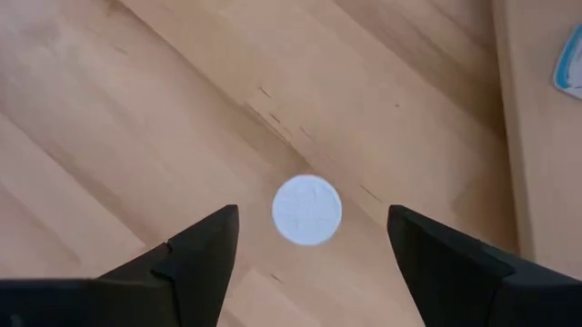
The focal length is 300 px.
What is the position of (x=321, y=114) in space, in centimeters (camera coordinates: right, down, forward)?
(2.7, -4.2, 23.7)

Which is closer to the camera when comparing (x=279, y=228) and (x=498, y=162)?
(x=279, y=228)

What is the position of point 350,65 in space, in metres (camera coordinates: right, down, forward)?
(0.050, -0.081, 0.236)

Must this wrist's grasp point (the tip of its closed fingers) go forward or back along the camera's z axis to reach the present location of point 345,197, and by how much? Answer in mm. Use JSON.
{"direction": "forward", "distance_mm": 126}

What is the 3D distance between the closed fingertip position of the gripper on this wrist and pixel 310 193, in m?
0.051

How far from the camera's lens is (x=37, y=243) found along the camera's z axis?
24.9 centimetres

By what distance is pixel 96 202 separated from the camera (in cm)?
24.7

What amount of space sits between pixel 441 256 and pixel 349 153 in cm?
16.3

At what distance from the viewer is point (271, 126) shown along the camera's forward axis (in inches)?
9.41

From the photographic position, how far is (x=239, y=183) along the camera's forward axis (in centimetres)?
24.0

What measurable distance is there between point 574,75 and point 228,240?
0.217m

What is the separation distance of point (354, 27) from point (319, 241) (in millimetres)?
175

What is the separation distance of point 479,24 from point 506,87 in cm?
7.3

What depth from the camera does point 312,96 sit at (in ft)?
0.779

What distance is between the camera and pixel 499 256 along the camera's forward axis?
6.7cm

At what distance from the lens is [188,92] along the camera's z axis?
24.3cm

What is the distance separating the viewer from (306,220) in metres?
0.159

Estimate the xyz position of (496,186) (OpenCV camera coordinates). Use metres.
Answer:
(0.164, 0.016, 0.228)

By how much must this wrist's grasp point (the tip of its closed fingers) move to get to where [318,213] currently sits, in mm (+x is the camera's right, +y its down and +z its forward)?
(6, 7, 50)

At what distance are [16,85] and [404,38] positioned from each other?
1.080 ft

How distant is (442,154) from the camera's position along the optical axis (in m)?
0.231

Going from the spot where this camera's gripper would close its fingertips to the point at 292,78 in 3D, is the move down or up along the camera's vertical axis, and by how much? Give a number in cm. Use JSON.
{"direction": "up", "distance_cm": 9.0}

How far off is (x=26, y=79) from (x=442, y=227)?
33.1cm

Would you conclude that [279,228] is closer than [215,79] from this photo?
Yes
